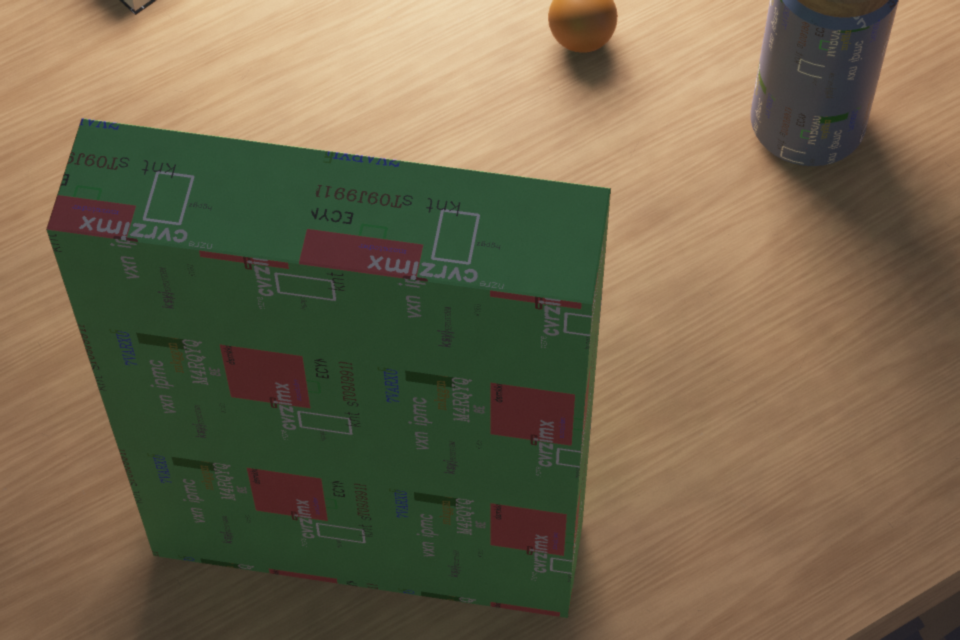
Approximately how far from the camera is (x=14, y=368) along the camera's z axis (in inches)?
44.60

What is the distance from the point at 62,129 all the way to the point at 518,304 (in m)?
0.485

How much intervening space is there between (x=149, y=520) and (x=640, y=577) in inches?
9.61

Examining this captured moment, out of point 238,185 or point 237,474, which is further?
point 237,474

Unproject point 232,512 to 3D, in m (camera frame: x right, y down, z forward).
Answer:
(-0.117, 0.091, 1.015)

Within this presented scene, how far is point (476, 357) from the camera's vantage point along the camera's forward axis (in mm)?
848

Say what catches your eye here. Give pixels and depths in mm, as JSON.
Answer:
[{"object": "ball", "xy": [582, 23], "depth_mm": 1206}]

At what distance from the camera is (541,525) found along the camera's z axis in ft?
3.188

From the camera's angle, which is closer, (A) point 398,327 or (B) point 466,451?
(A) point 398,327

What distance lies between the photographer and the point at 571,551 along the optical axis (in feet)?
3.250

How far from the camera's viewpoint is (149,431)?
0.954 metres

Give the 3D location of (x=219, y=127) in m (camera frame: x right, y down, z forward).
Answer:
(-0.147, -0.109, 1.211)

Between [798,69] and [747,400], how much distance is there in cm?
17.5

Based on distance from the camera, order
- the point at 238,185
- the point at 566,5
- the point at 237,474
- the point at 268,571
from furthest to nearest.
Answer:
the point at 566,5 > the point at 268,571 > the point at 237,474 > the point at 238,185

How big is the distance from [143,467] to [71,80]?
1.070 feet

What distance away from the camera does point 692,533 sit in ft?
3.551

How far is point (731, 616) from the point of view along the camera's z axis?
105.9 cm

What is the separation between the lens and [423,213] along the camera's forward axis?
2.688 ft
